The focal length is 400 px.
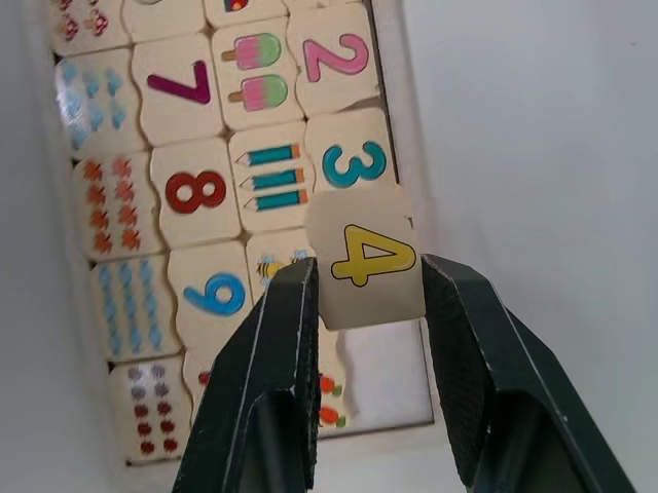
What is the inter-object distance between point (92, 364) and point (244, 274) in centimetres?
6.8

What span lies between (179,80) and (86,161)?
0.044 metres

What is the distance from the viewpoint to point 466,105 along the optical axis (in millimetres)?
135

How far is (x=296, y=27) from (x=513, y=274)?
11.2 cm

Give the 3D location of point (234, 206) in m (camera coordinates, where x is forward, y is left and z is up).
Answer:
(0.137, 0.032, 0.012)

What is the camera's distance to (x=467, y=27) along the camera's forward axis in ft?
0.435

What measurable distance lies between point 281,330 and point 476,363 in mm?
33

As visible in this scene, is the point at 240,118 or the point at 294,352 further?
the point at 240,118

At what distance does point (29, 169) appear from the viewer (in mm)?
144

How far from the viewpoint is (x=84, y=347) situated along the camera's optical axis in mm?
146

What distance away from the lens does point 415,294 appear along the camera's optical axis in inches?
3.71

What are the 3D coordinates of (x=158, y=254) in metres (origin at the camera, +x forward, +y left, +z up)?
(0.140, 0.059, -0.004)

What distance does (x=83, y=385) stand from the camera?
0.148 meters

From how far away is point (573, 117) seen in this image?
13.3cm

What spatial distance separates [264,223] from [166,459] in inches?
3.73

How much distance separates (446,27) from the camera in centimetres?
13.3

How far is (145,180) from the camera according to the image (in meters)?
0.138

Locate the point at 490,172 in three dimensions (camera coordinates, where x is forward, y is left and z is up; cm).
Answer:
(13.6, -5.6, 2.4)

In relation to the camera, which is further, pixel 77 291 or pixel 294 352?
pixel 77 291

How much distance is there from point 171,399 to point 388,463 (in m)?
0.082

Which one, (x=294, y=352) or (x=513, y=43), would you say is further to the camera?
(x=513, y=43)
